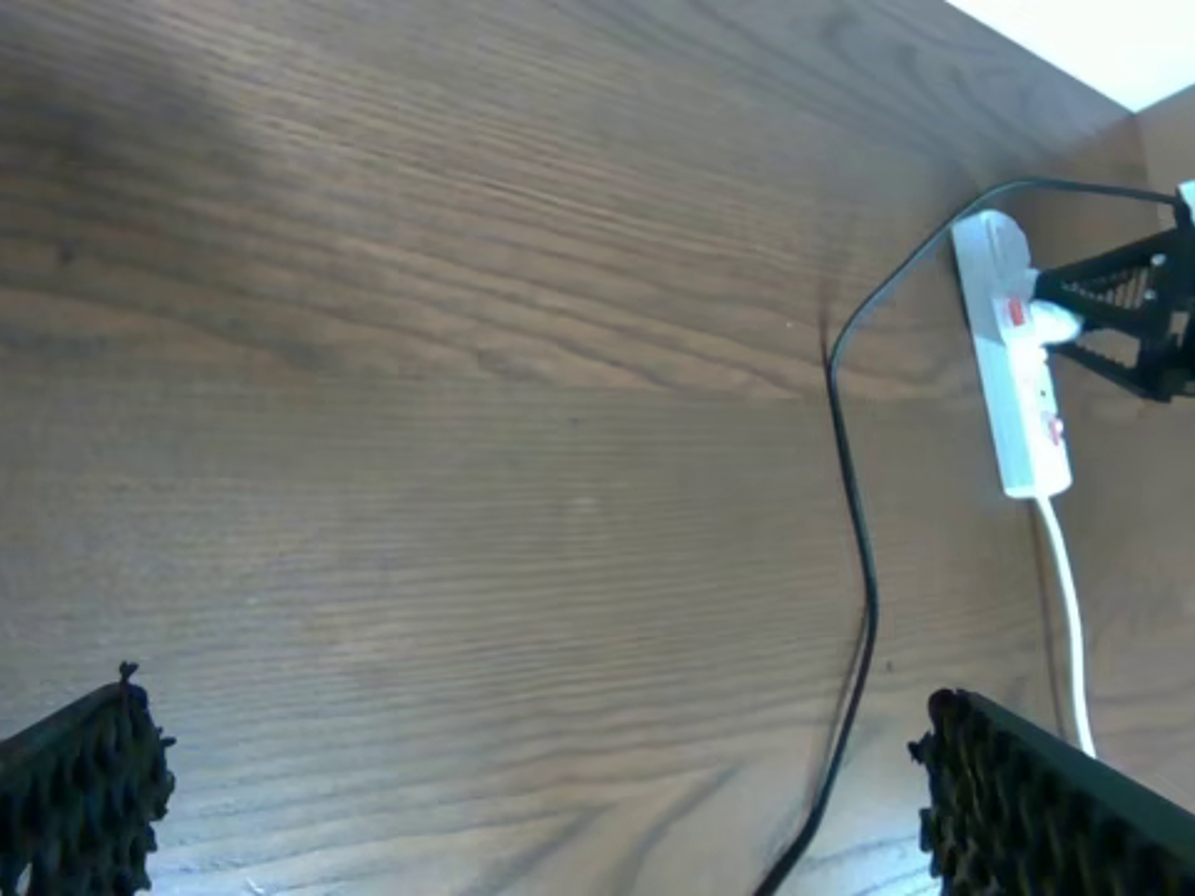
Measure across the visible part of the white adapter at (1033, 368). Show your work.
Real span ≈ 20.4 cm
Endpoints: (1002, 215), (1058, 491)
Span in the image = √((1058 − 1002)² + (491 − 215)²) = 282 px
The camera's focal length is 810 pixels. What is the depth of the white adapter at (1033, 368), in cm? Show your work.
Depth = focal length × real span ÷ span in the image = 810 × 20.4 ÷ 282 = 58.6 cm
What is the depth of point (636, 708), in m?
0.355
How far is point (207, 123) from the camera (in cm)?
29.5
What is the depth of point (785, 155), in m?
0.501
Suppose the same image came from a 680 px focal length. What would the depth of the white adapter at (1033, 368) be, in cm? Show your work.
Depth = focal length × real span ÷ span in the image = 680 × 20.4 ÷ 282 = 49.2 cm
